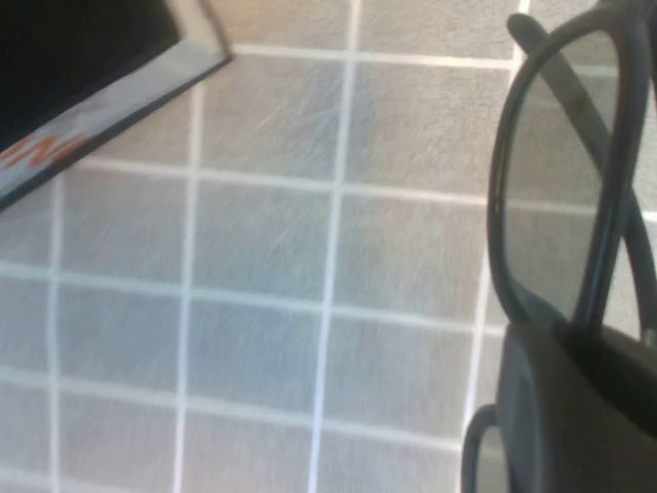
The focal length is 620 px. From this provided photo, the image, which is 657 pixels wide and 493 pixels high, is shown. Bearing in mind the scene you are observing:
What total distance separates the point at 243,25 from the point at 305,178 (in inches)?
2.02

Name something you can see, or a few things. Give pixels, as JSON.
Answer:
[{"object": "lens", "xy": [559, 205]}]

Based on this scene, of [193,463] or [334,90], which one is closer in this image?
[334,90]

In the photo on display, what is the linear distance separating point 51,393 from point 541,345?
18.2cm

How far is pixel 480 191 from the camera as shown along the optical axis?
0.19 metres

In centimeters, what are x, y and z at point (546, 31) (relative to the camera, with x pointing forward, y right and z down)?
(18.1, 6.6, -6.4)

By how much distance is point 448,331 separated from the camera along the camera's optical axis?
196 mm

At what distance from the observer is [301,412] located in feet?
0.69

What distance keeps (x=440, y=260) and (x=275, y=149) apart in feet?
0.21

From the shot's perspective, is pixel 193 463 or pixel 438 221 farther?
pixel 193 463

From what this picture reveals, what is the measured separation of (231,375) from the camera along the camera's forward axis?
21.1cm

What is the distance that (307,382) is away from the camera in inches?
8.15

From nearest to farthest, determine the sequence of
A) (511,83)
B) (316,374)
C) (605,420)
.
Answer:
(605,420), (511,83), (316,374)

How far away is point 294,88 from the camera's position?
0.20 meters

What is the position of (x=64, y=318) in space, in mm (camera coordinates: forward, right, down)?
(219, -90, 23)

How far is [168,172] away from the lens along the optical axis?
205 mm

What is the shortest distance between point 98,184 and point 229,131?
0.05 metres

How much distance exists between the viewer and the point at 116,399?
0.22 meters
